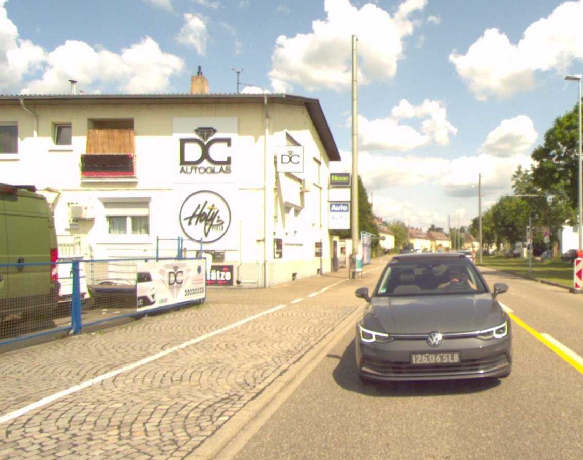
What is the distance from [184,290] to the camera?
41.6 ft

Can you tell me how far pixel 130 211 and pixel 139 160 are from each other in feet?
6.56

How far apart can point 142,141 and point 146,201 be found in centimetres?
226

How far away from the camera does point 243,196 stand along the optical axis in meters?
19.2

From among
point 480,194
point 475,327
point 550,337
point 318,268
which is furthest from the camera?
point 480,194

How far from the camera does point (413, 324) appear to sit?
490 cm

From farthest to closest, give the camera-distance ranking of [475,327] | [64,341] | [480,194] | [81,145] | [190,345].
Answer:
[480,194] → [81,145] → [64,341] → [190,345] → [475,327]

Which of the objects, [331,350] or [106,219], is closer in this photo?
[331,350]

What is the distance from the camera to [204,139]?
1950 cm

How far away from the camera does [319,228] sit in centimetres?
2635

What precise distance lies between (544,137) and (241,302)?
1270 inches

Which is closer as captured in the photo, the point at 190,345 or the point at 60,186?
the point at 190,345

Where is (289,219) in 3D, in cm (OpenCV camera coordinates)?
(18, -42, 2158)

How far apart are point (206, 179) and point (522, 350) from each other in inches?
587

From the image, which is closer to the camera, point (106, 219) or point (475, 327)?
point (475, 327)

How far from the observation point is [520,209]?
6488 cm

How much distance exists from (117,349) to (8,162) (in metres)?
15.8

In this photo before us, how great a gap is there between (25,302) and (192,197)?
34.2ft

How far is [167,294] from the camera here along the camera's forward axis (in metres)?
11.9

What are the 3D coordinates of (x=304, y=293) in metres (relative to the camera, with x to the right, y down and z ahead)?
(0.65, 2.32, 17.46)

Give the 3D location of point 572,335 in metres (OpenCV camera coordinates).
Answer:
(5.05, 1.91, 7.45)

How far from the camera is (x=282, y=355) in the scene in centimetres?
758

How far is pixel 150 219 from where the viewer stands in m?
20.2
